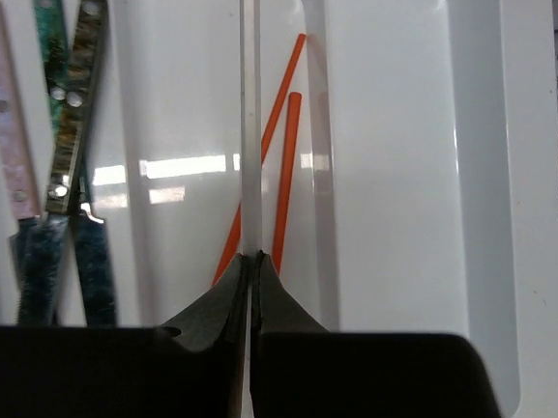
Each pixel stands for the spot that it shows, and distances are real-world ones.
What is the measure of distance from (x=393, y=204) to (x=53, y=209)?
0.192 m

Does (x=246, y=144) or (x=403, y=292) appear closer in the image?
(x=246, y=144)

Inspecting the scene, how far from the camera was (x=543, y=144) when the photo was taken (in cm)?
26.0

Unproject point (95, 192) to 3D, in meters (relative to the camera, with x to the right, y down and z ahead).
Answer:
(-0.100, -0.009, 0.204)

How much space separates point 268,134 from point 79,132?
99mm

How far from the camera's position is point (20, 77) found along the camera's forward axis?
0.639 feet

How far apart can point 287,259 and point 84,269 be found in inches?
4.48

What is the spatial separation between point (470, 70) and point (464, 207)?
0.272ft

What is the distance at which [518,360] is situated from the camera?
22.0cm

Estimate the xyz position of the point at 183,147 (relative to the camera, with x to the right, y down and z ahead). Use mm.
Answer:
(-54, -35, 212)

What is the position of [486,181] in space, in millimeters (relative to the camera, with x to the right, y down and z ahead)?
(122, -16, 225)

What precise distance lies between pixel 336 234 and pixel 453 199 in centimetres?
8.2

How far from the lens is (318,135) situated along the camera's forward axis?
22.4 centimetres

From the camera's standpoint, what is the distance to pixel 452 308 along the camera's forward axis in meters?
0.248

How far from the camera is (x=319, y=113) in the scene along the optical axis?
0.734 feet

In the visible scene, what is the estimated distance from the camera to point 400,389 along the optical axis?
3.1cm

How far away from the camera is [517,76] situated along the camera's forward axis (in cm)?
25.5

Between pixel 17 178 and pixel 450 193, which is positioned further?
pixel 450 193

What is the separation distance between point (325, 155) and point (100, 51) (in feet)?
0.438

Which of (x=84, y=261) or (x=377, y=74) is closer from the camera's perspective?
(x=84, y=261)

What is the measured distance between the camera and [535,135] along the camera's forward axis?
0.259 meters
